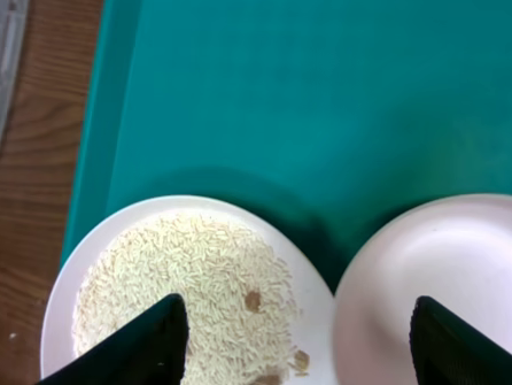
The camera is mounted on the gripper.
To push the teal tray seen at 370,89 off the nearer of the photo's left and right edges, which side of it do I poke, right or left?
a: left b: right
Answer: a
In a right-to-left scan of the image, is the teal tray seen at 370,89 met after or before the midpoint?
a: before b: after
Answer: a
